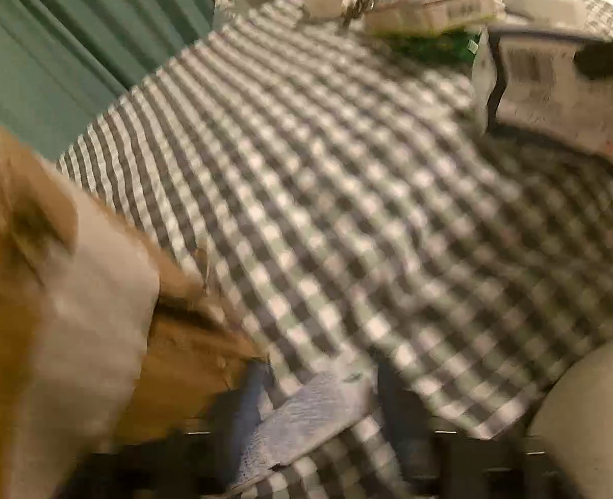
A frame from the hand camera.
Query: Could you estimate how much farther the spot at pixel 297,74 is from the camera than the spot at pixel 468,287? Use cm.
Result: 10.5 cm.
Query: The spot at pixel 420,439 — depth? Use cm.
Result: 7.0 cm.
Query: How far from the camera would you say the spot at pixel 320,370 is? Use cm.
Result: 13.7 cm.
Query: How far is the spot at pixel 545,176 from where the picture was taken? Use cm.
Result: 14.1 cm.
Query: Camera distance of the spot at pixel 273,394? Use cm.
Result: 14.1 cm.
Query: depth of the spot at pixel 260,219
Use cm.
Result: 18.1 cm.
Query: How much distance lies between the spot at pixel 260,219 and the spot at pixel 320,370, point to point? Use cm.
Result: 9.1 cm.
